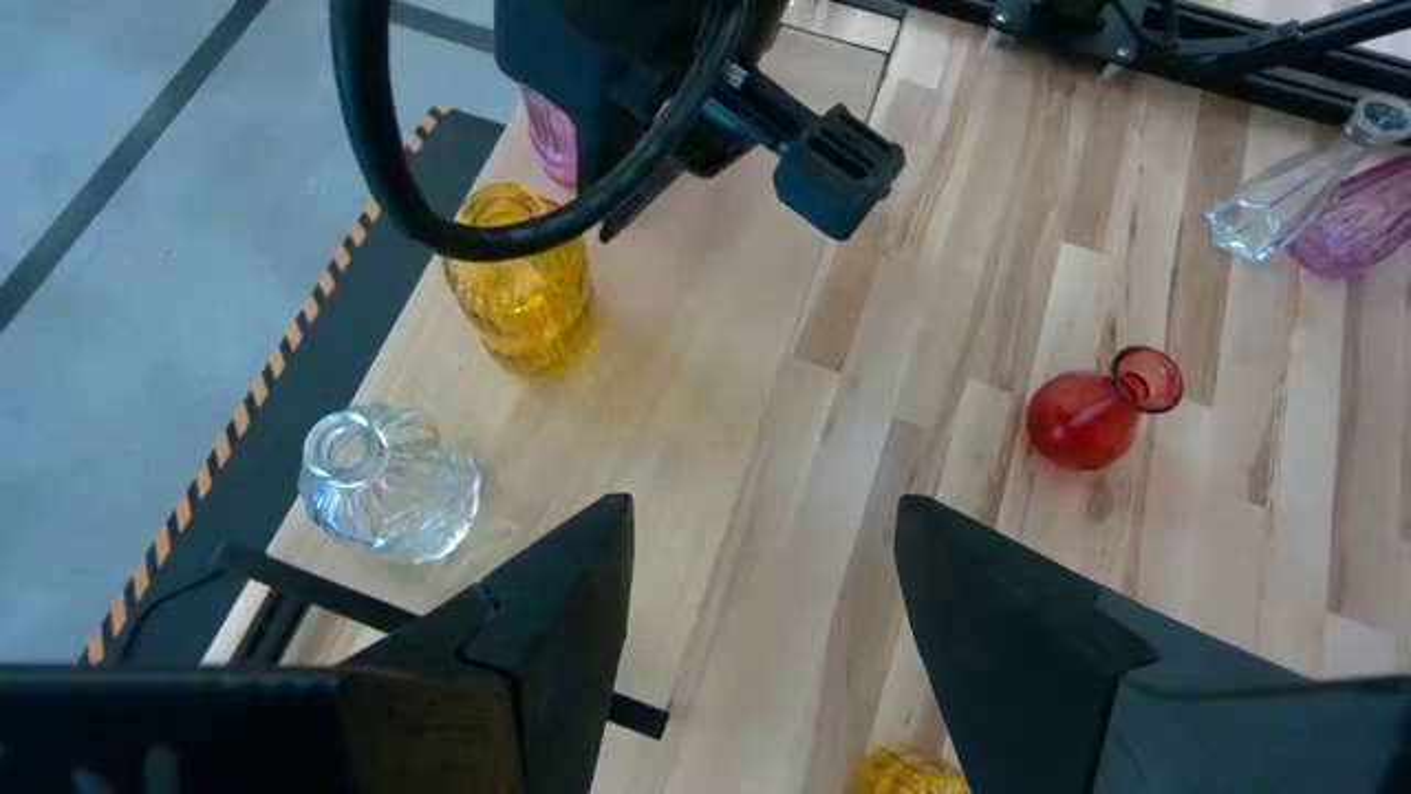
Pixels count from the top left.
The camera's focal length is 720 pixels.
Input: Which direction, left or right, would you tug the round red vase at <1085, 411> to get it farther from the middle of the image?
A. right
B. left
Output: A. right
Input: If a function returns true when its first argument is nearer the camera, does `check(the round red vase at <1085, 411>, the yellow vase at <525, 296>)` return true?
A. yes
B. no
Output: B. no
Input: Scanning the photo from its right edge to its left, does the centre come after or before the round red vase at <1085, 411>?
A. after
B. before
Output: A. after
